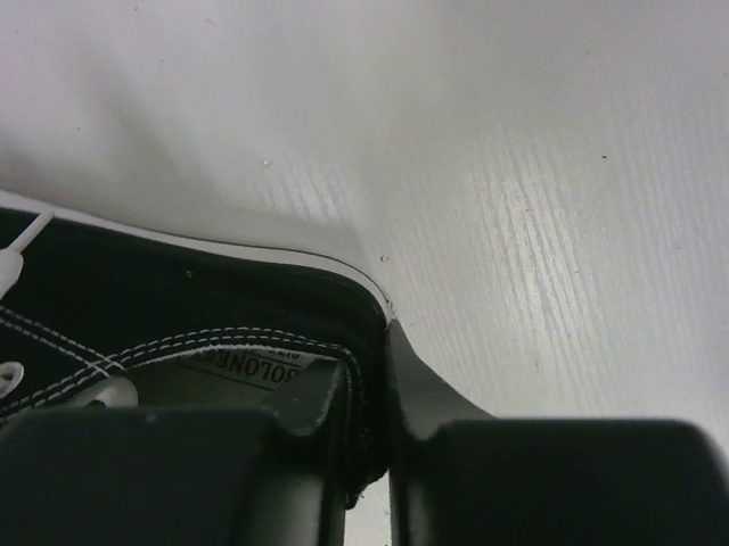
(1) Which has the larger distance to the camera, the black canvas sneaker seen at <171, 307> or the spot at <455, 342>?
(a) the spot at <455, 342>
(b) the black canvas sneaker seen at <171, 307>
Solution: (a) the spot at <455, 342>
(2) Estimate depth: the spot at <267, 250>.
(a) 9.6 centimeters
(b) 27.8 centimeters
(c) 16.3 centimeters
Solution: (c) 16.3 centimeters
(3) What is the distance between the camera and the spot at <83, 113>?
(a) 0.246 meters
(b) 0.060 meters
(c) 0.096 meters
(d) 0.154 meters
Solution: (d) 0.154 meters
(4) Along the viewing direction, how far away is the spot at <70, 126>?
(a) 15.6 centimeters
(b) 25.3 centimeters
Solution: (a) 15.6 centimeters
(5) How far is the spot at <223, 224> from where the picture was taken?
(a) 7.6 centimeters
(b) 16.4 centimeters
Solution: (b) 16.4 centimeters
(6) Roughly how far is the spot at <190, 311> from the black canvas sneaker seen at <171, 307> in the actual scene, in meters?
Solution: 0.007 meters.
